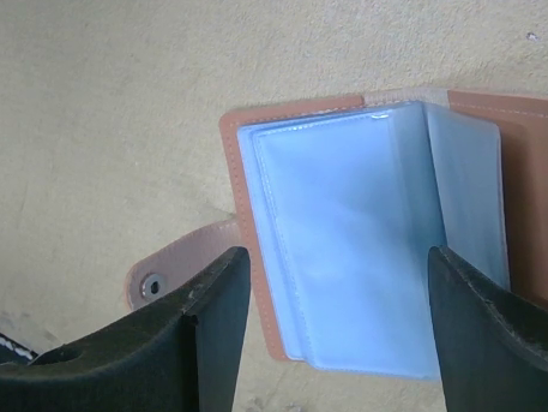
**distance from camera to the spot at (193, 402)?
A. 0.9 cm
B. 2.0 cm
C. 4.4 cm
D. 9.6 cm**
D.

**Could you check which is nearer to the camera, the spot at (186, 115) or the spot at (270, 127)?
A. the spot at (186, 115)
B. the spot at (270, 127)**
B.

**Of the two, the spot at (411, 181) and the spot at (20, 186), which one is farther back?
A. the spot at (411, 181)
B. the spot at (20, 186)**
B.

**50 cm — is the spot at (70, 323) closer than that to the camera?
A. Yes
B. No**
A.

